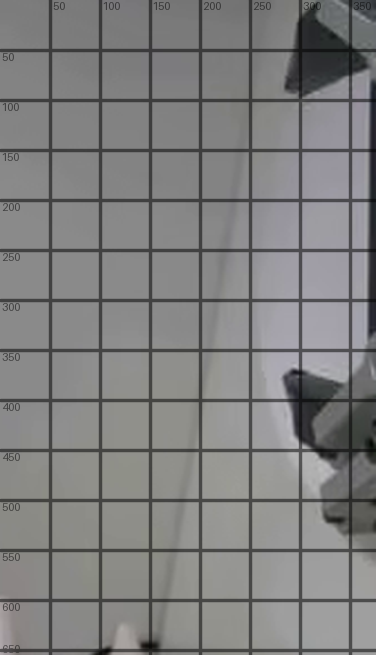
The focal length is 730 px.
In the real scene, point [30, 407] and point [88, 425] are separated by 5 cm, point to point.
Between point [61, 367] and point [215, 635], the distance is 25 cm.
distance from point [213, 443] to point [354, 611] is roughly 25 cm
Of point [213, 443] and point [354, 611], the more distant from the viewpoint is point [213, 443].
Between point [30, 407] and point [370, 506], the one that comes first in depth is point [370, 506].
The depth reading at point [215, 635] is 58 cm.
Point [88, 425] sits 66 cm from the camera.
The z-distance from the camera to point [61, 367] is 65 cm.
